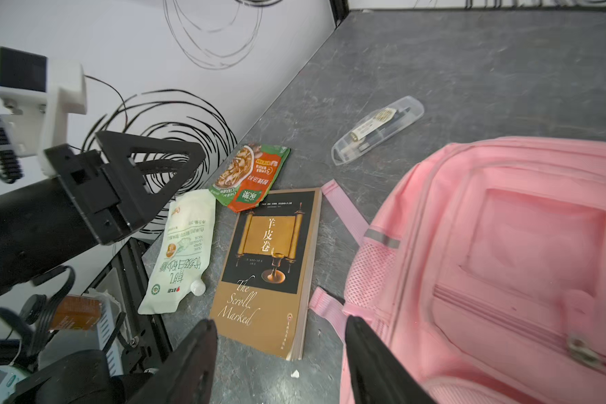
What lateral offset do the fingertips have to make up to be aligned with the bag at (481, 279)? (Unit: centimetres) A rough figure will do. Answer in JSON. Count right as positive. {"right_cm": 17}
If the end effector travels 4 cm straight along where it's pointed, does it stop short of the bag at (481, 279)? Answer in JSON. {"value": true}
